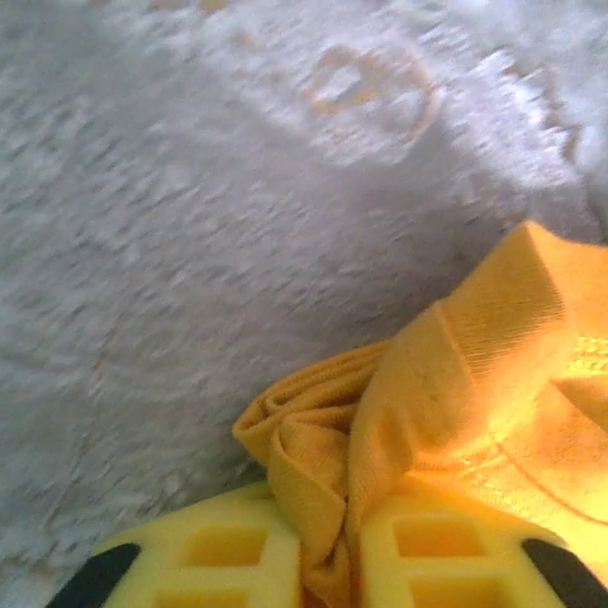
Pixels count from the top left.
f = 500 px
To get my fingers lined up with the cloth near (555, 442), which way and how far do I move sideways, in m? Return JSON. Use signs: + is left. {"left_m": -0.044}
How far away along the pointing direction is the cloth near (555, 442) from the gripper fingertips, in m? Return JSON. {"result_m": 0.006}
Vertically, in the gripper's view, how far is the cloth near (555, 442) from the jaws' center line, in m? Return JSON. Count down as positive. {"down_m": -0.006}
